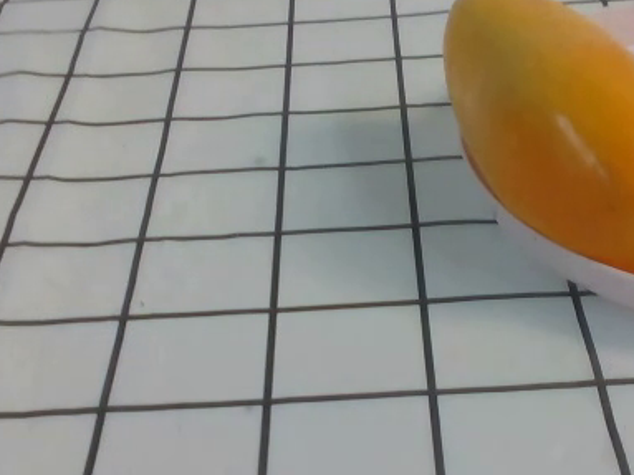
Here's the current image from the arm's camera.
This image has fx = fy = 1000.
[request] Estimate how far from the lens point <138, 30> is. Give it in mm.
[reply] 475 mm
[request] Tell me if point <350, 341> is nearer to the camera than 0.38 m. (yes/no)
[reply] yes
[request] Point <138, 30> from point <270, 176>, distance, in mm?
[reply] 141 mm
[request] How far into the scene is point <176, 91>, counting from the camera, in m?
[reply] 0.428 m
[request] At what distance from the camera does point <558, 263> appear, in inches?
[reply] 11.8 in
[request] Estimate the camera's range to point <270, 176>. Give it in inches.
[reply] 14.7 in
